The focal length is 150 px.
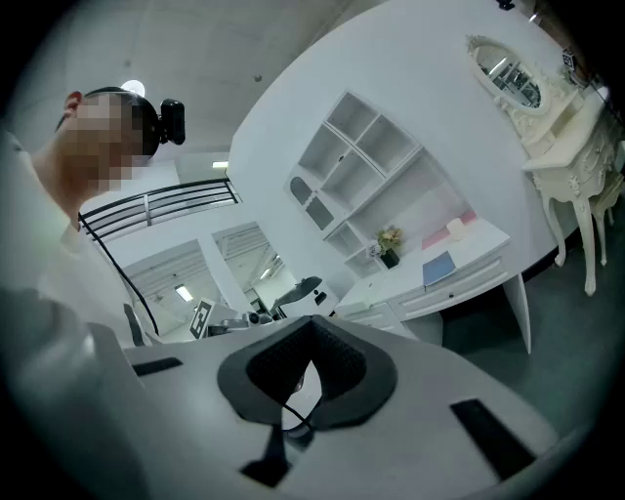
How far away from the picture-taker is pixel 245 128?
6.265 feet

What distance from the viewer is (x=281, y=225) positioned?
206.2cm

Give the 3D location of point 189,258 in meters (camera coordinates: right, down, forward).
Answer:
(-2.465, 0.239, 2.463)

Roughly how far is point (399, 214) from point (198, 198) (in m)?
3.23

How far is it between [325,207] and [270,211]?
1208 millimetres

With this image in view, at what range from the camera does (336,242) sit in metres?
1.33

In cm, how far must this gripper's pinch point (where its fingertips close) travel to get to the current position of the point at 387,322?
84.5

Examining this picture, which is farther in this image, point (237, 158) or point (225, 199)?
point (225, 199)

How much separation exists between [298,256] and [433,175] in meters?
1.73

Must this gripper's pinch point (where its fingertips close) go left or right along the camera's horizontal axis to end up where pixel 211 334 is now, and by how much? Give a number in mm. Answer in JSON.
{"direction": "left", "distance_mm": 121}

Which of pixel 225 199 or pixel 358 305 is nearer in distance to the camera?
pixel 358 305

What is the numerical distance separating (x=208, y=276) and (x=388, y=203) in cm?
413.1

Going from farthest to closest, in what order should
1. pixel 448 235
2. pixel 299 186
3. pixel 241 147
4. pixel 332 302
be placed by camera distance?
pixel 241 147 → pixel 332 302 → pixel 299 186 → pixel 448 235

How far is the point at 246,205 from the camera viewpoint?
2592 millimetres

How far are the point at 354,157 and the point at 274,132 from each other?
49.04 inches

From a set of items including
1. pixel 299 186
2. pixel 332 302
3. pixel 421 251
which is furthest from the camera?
pixel 332 302

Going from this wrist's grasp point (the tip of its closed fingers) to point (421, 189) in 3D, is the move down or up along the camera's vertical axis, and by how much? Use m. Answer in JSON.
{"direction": "up", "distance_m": 0.456}

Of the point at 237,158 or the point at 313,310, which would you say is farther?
the point at 237,158

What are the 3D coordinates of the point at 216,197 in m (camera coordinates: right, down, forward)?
(-1.942, -0.978, 2.589)

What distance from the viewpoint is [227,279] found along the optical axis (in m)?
1.81

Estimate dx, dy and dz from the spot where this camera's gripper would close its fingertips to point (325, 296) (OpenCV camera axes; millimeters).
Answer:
(135, 454, 1346)

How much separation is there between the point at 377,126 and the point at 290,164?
1.09 meters

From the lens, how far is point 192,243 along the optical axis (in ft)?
6.03

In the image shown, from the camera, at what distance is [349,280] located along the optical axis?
158.7cm

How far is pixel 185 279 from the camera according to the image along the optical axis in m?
2.77

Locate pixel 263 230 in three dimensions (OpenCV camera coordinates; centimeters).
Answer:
(-85.4, -26.5, 245.5)

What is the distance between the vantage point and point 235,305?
5.582 ft
